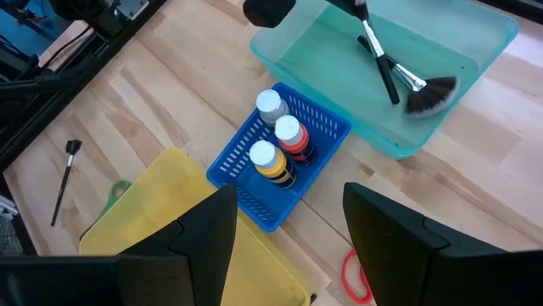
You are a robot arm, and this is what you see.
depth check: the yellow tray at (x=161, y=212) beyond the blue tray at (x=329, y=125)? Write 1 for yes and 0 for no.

1

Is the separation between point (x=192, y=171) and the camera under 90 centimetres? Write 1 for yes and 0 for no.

1

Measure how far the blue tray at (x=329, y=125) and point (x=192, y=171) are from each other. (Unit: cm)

21 centimetres

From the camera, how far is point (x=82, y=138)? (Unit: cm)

51 centimetres

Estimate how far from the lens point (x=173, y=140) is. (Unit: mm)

444 millimetres

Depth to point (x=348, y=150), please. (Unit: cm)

36 centimetres

